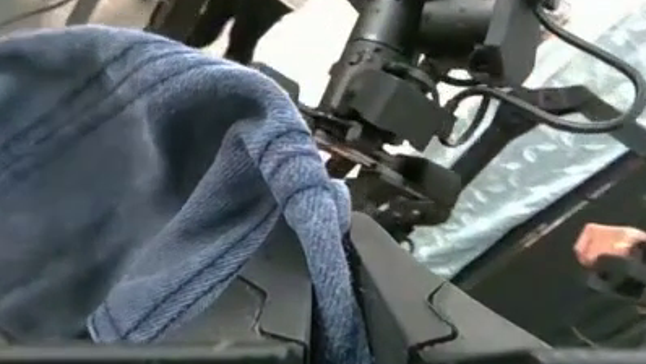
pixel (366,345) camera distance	7.7 centimeters
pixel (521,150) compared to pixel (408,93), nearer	Pixel (408,93)
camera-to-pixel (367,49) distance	38.4 centimeters
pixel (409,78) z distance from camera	35.2 centimeters
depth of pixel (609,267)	83.8 centimeters
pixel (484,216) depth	267.7 centimeters
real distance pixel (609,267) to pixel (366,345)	87.7 centimeters
